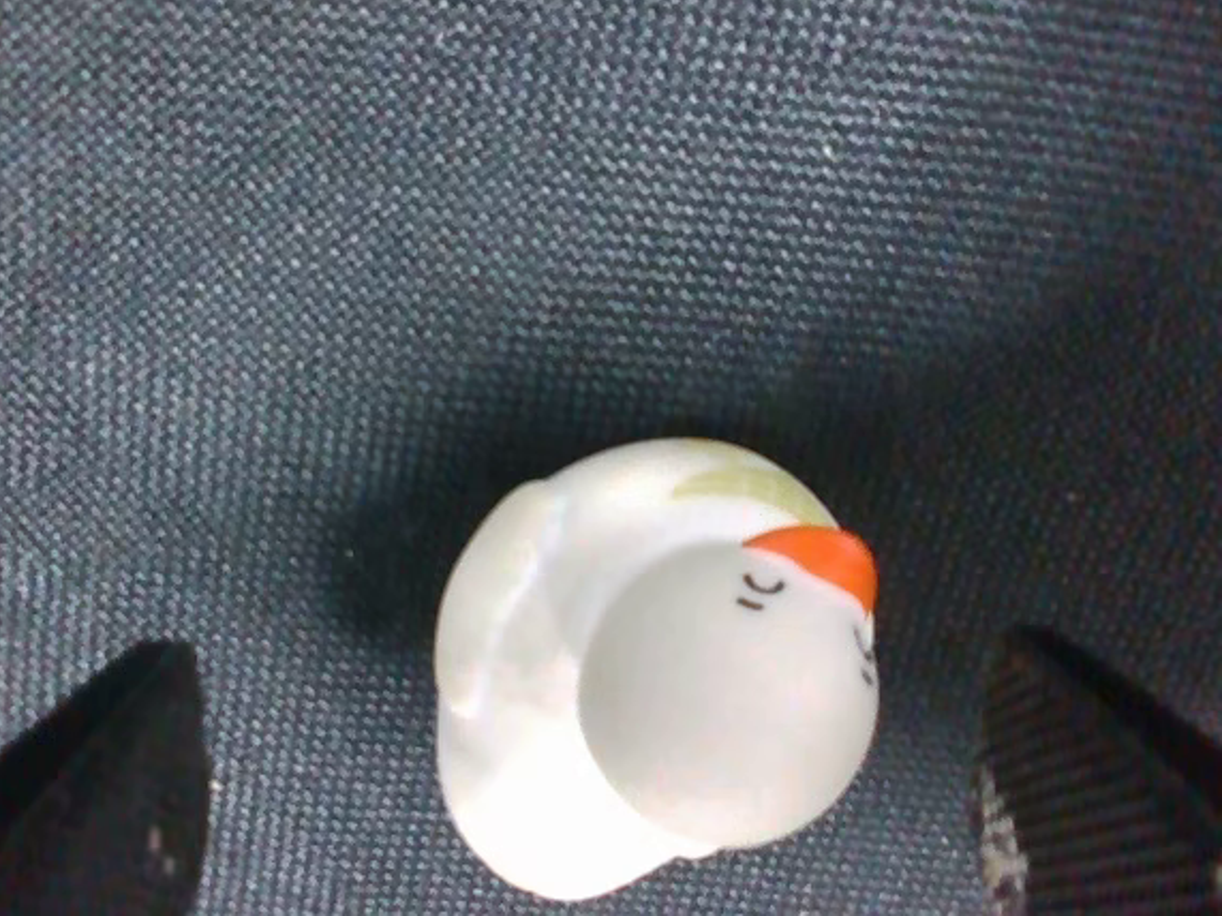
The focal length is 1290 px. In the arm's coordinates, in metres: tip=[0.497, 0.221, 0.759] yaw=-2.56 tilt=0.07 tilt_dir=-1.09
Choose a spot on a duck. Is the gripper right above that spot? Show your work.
Duck: pixel (655, 683)
Where the gripper would land: (585, 726)
Error right in the picture ≈ 0.005 m
Error up in the picture ≈ 0.008 m
Picture right, in the arm's axes = (cos(yaw), sin(yaw)) = (cos(-2.56), sin(-2.56)) = (-0.836, -0.549)
Picture up, in the arm's axes = (-sin(yaw), cos(yaw)) = (0.549, -0.836)
Move = error right · picture right + error up · picture up = 0.005 · (-0.836, -0.549) + 0.008 · (0.549, -0.836) = (0.000, -0.009) m
Goal = tip + move = (0.497, 0.221) + (0.000, -0.009) = (0.497, 0.212) m
Distance to move = √(0.000² + (-0.009)²) = 0.009 m
Lined up (within 0.02 m)? 0.009 < 0.02, so yes
